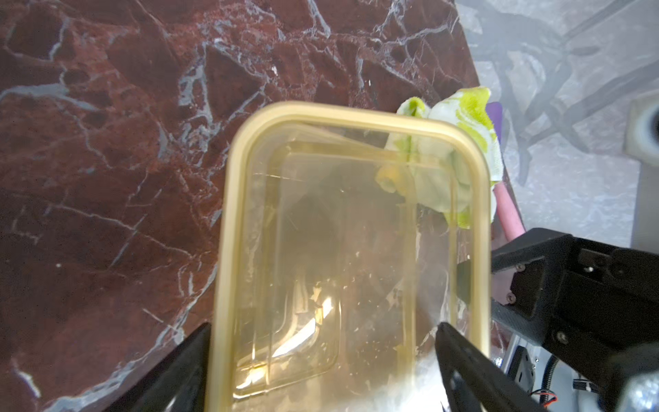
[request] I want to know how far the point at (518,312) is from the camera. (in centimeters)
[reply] approx. 14.0 cm
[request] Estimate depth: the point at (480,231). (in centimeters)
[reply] approx. 10.6 cm
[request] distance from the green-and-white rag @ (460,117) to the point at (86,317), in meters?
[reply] approx. 0.321 m
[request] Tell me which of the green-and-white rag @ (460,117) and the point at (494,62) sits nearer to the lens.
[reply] the green-and-white rag @ (460,117)
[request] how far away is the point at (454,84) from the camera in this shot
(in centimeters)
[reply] approx. 33.1 cm
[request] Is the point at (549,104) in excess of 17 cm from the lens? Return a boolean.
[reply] true
